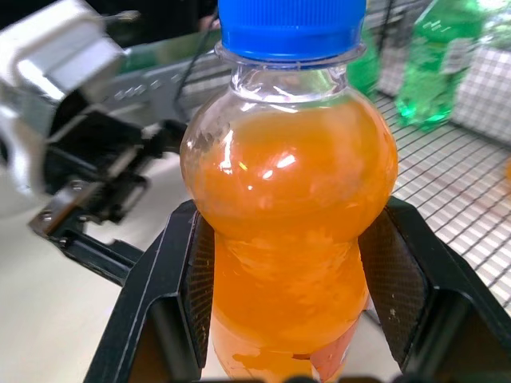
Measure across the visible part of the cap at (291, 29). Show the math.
Real span ~ 2.7 cm
Opposite edges: (222, 29), (360, 29)
Span in pixels = 360 - 222 = 138 px
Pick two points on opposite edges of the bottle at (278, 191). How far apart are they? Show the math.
Real span ~ 4.7 cm
Opposite edges: (189, 191), (390, 191)
Span in pixels = 390 - 189 = 201 px
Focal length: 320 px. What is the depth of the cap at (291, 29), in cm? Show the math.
Distance from the camera = focal length * real span / span in pixels = 320 * 2.7 / 138 = 6.3 cm
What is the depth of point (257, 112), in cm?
6.8
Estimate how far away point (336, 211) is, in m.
0.067
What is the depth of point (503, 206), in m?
0.278
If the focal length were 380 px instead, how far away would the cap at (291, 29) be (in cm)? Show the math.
Distance from the camera = focal length * real span / span in pixels = 380 * 2.7 / 138 = 7.4 cm
